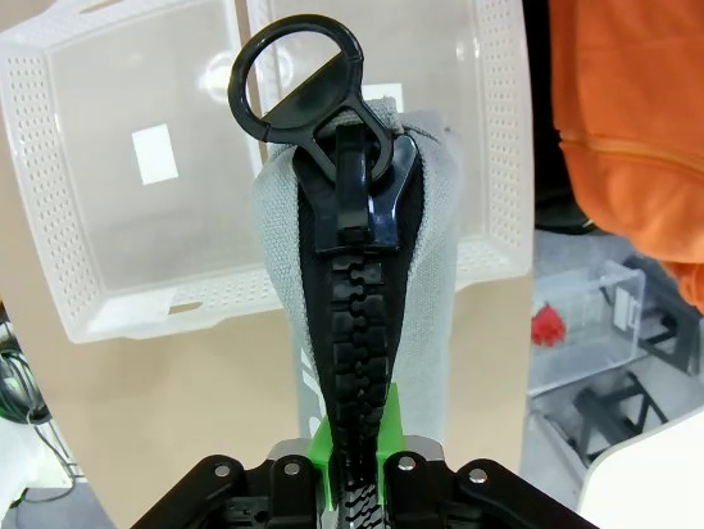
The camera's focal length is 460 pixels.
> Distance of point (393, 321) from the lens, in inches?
4.5 in
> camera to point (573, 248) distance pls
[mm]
1512 mm
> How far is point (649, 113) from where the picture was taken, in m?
0.307 m
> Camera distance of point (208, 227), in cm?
42.5 cm
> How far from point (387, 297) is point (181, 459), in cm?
51.2 cm
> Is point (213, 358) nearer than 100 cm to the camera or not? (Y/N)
Y
